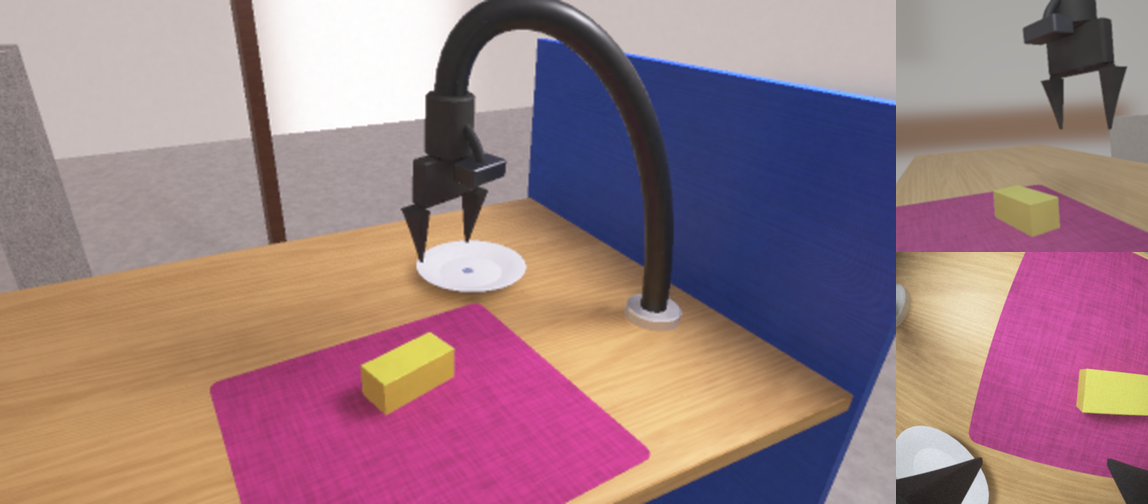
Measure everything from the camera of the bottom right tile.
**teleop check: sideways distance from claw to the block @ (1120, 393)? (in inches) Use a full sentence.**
The lateral offset of the block @ (1120, 393) from the gripper fingertips is 3.9 in to the right.

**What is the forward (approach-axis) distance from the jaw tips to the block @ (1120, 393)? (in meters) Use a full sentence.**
The approach-axis offset between the TCP and the block @ (1120, 393) is 0.108 m.

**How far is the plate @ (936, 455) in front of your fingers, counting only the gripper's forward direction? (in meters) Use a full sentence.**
For the fingertips to be even with the plate @ (936, 455), the arm must advance 0.158 m.

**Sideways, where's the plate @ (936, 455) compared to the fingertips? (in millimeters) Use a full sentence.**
Compared with the fingertips, the plate @ (936, 455) sits off to the side by 196 mm to the left.

